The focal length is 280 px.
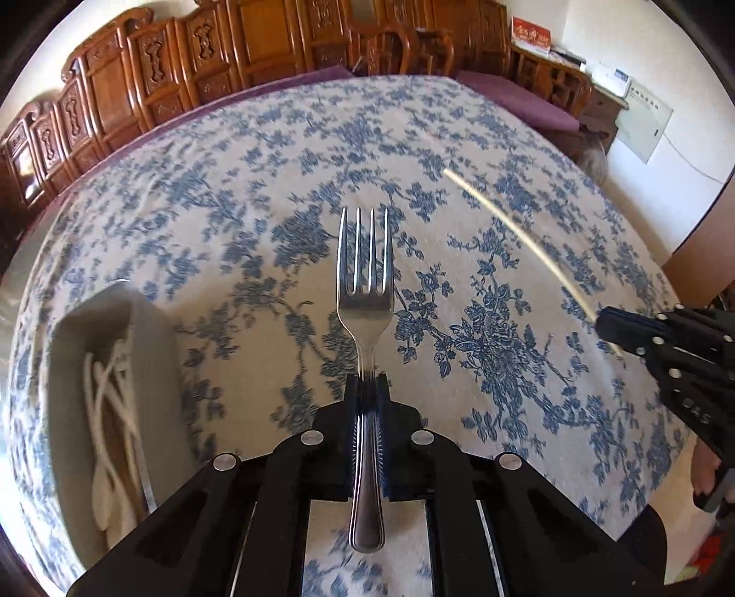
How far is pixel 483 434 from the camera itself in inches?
5.96

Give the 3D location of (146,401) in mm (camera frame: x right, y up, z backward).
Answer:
(-123, -49, -116)

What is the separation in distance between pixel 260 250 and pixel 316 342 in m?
0.098

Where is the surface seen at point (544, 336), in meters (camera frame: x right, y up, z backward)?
(0.133, -0.018, -0.181)

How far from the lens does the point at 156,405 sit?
12.5cm

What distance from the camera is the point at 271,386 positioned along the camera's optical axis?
0.549ft

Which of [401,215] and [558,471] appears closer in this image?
[558,471]

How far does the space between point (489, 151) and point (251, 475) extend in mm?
399

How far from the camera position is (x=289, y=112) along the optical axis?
0.362 meters

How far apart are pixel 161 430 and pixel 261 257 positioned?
0.495ft

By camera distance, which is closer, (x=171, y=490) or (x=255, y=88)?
(x=171, y=490)

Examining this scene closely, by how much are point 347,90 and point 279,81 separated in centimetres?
67.0

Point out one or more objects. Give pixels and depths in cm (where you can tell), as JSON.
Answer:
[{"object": "metal fork", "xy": [366, 312], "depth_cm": 14.1}, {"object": "grey metal tray", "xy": [74, 331]}, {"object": "chopstick", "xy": [528, 239], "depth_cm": 22.6}]

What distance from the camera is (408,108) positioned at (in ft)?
1.187

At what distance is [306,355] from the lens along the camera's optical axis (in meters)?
0.177

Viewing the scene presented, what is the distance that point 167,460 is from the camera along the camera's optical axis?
0.112 m

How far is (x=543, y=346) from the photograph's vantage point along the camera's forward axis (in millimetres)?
178

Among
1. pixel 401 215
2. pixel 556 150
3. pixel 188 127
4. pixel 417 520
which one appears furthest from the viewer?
pixel 188 127
